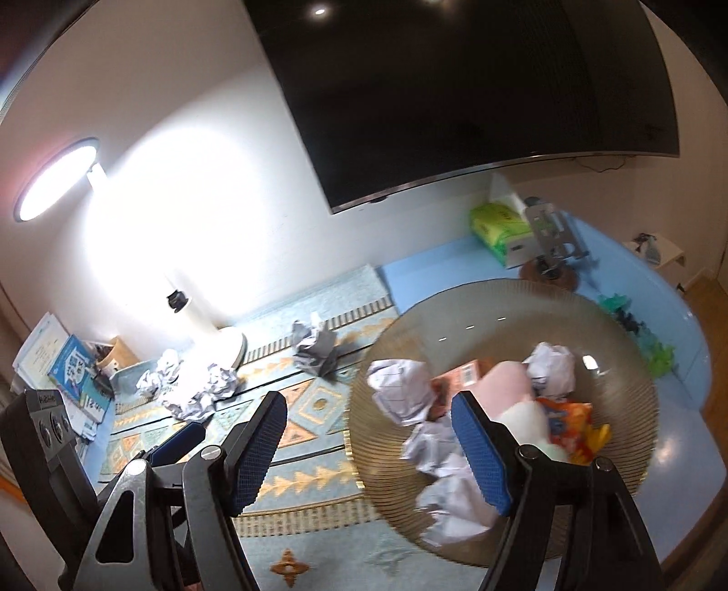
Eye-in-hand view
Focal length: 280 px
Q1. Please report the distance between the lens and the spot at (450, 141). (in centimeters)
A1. 28.9 centimeters

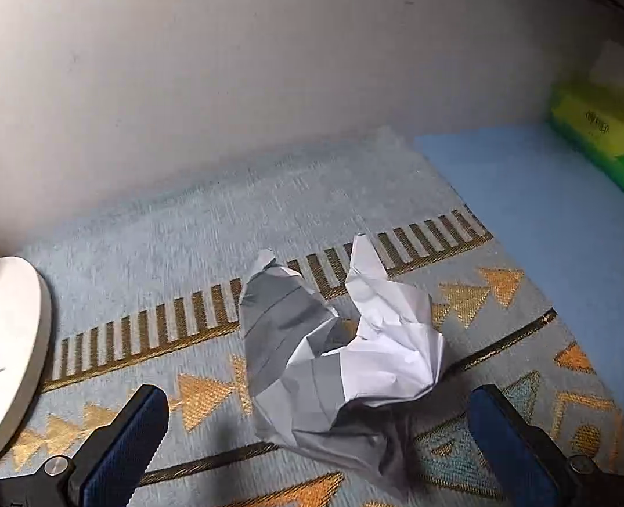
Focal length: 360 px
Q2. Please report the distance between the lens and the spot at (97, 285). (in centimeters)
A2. 18.6 centimeters

